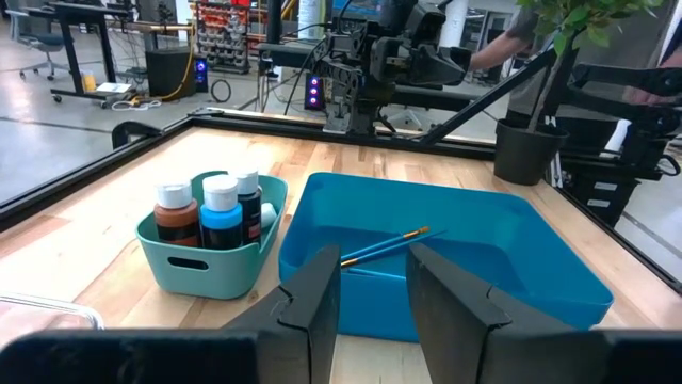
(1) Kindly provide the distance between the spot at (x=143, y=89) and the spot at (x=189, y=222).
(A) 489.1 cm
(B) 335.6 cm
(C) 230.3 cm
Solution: (A) 489.1 cm
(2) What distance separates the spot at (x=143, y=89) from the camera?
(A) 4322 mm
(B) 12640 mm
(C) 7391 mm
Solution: (A) 4322 mm
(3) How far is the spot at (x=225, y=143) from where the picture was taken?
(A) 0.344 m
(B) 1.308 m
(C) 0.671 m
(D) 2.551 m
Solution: (C) 0.671 m
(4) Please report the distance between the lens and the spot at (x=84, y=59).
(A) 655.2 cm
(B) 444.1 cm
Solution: (B) 444.1 cm
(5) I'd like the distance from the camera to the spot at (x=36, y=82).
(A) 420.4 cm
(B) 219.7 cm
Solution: (A) 420.4 cm
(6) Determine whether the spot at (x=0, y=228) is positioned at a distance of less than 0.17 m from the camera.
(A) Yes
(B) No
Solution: (B) No
